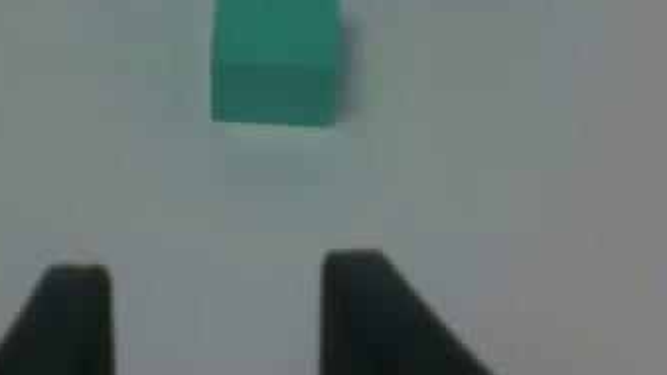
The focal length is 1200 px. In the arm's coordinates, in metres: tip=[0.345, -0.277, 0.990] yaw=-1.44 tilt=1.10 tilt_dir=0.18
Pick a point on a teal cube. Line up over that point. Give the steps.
Teal cube: at (279, 44)
Where the gripper would land: below the image
Offset right in the image ≈ 0.025 m
Offset up in the image ≈ 0.181 m
Image right, in the arm's axes = (cos(yaw), sin(yaw)) = (cos(-1.44), sin(-1.44)) = (0.130, -0.991)
Image up, in the arm's axes = (-sin(yaw), cos(yaw)) = (0.991, 0.130)
Move = offset right × image right + offset up × image up = 0.025 × (0.130, -0.991) + 0.181 × (0.991, 0.130) = (0.183, -0.001) m
New position = tip + move = (0.345, -0.277) + (0.183, -0.001) = (0.528, -0.278) m
Length of the move = √(0.183² + (-0.001)²) = 0.183 m
Lined up already (within 0.02 m)? 0.183 ≥ 0.02, so no
